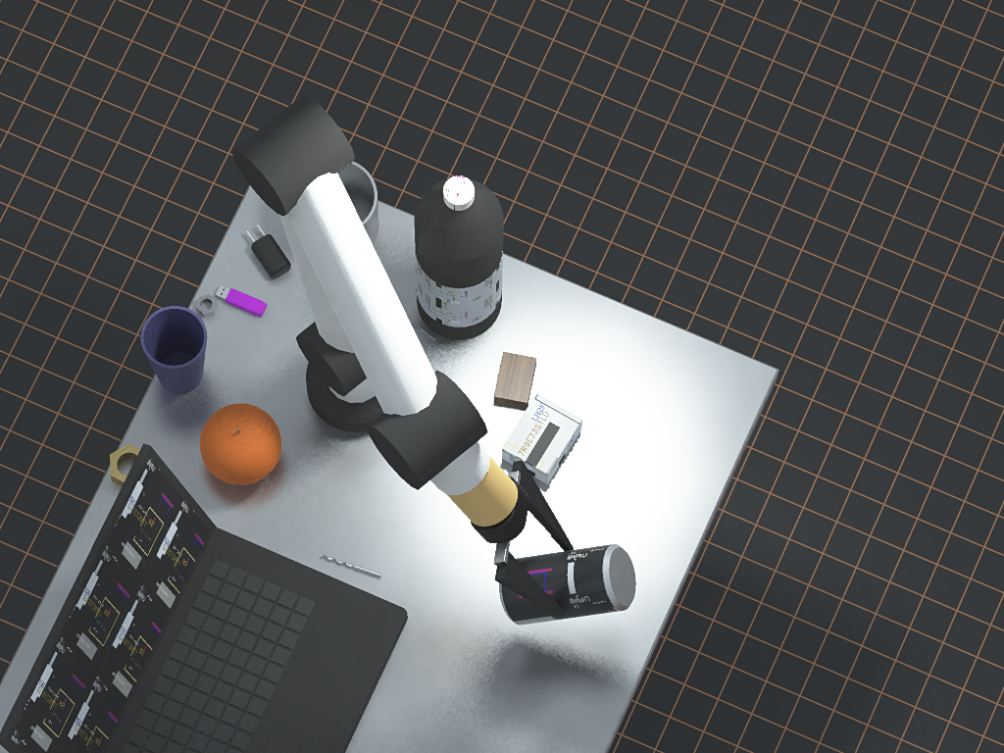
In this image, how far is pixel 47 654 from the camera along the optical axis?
4285mm

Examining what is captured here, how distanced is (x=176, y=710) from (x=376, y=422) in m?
0.462

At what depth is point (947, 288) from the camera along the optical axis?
5.319m

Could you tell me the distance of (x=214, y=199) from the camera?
5.349 m

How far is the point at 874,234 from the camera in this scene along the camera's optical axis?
534.1cm

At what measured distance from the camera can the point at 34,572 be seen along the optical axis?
17.049 feet

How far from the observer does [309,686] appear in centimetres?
447.1

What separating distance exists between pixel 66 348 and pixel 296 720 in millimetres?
960

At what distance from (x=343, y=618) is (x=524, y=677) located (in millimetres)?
191

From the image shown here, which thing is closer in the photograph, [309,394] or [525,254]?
[309,394]

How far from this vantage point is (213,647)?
448.3cm

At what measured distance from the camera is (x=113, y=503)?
454.4 cm

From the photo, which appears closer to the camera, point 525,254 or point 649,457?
point 649,457

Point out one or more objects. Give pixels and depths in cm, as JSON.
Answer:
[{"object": "block", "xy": [515, 379], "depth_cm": 457.1}, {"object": "can", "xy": [576, 583], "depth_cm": 435.3}]

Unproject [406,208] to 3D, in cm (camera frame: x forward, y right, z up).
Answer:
(534.7, -11.4, 20.1)

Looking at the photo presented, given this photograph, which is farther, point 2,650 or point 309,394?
point 2,650

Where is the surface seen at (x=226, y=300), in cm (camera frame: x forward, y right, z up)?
(460.8, -28.3, 7.8)

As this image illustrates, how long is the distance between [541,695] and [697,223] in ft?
3.336
